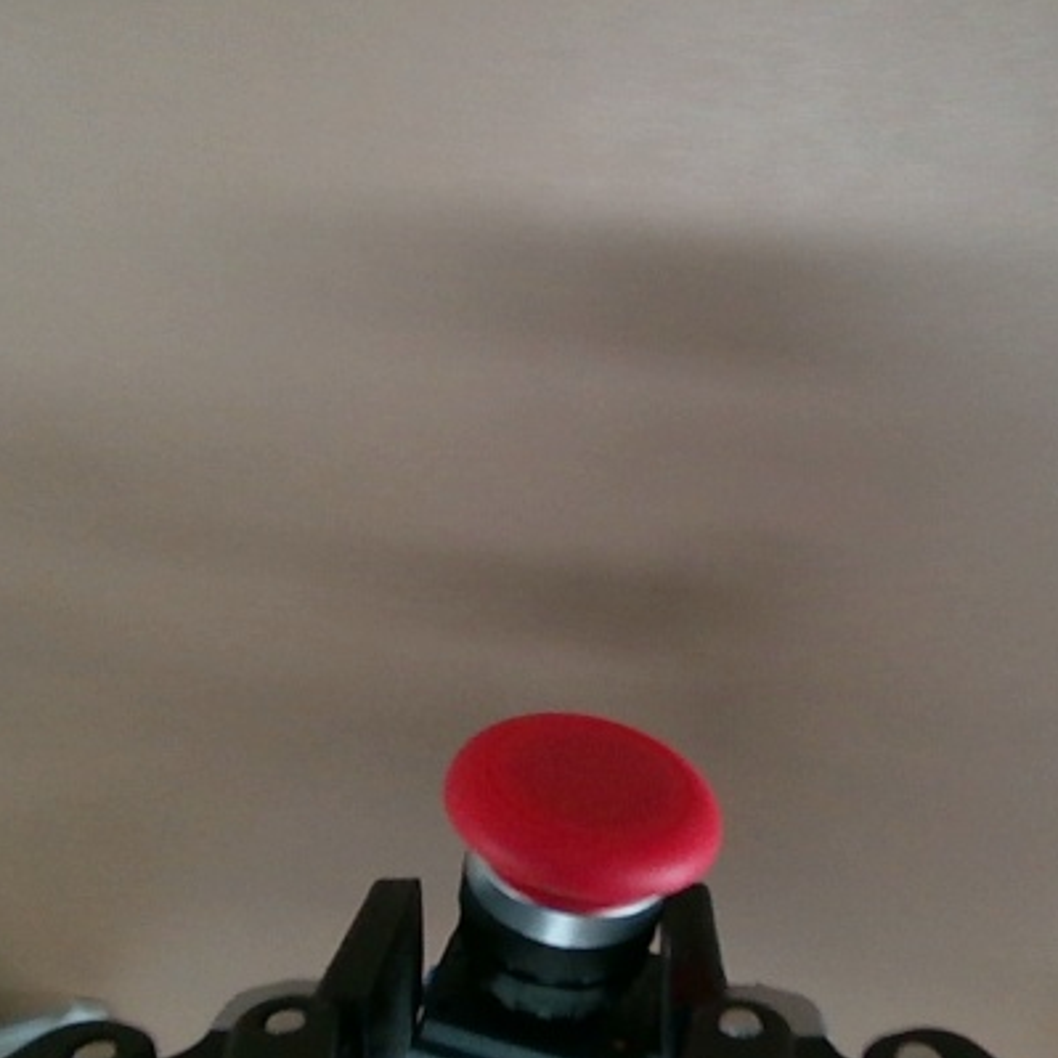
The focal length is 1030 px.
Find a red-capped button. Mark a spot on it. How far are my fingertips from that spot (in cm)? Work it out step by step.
Where the fingertips would meet: pixel (546, 945), depth ≈ 16.4 cm
Red-capped button: pixel (582, 807), depth ≈ 13.5 cm
Ahead = object depth − fingertip depth = 13.5 − 16.4 = -2.9 cm
Right of the fingertips ≈ 0.7 cm
Down from the fingertips ≈ -2.9 cm
Straight-line distance = √(ahead² + right² + down²) = √((-2.9)² + 0.7² + (-2.9)²) = 4.2 cm
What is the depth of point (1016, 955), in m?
0.37
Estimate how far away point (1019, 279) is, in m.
0.29
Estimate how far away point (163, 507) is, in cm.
35.4
